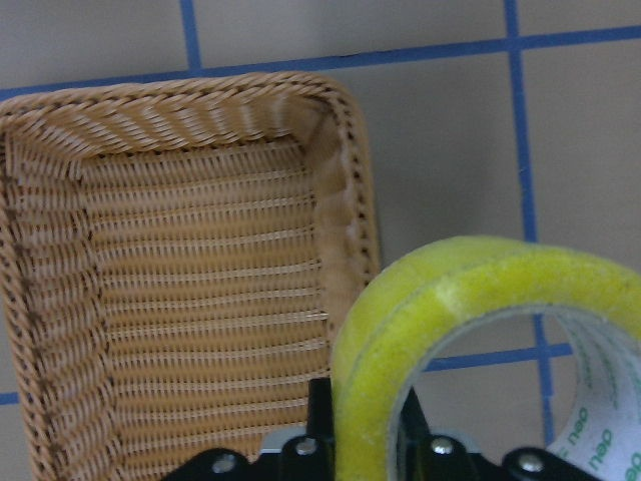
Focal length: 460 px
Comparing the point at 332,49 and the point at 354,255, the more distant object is the point at 332,49.
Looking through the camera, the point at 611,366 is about 15.8 cm away.
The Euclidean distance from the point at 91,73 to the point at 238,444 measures 30.8 cm.
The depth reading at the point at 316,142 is 32.8 cm.
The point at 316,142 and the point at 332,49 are 7.9 cm apart.
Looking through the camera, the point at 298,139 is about 34.5 cm away.
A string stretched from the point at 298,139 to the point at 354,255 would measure 10.2 cm.
